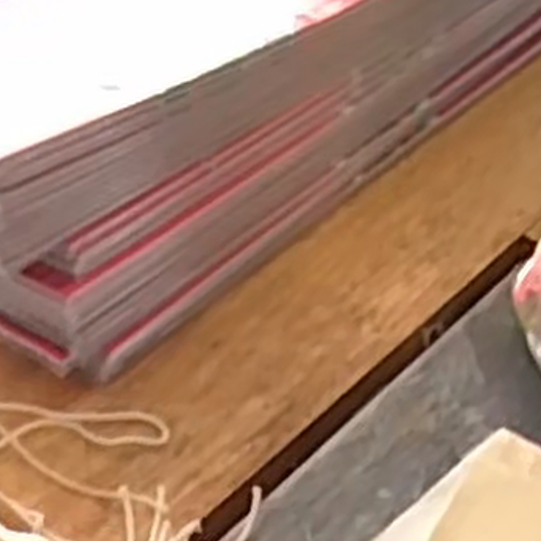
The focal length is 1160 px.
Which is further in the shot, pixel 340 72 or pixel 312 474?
pixel 340 72

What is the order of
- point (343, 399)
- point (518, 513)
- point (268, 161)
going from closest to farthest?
point (518, 513) → point (343, 399) → point (268, 161)

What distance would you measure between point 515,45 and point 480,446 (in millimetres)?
391

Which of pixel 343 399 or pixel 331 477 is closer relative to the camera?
pixel 331 477

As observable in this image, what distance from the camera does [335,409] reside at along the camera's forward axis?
46.5 cm

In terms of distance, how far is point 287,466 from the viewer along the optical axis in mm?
433

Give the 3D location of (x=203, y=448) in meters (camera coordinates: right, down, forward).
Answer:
(-0.025, 0.067, 0.434)

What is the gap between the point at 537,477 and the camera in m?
0.433

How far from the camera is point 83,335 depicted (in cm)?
42.6

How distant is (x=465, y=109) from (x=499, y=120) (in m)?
0.021

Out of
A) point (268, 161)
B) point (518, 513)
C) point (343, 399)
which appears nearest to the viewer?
point (518, 513)

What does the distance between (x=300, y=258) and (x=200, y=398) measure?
0.116m

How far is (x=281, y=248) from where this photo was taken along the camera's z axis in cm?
55.3

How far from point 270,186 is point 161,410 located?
13.3 cm

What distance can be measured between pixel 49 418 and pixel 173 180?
109 mm

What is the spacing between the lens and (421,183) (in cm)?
62.8

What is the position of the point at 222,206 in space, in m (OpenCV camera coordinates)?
(-0.021, -0.027, 0.504)

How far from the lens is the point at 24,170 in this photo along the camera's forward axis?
393mm

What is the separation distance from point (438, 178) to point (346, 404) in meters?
0.203

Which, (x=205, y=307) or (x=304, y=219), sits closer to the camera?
(x=205, y=307)

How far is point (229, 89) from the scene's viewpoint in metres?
0.487

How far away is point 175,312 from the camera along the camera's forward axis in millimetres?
484

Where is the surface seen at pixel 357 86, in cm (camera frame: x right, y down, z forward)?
(4.1, -8.8, 57.6)
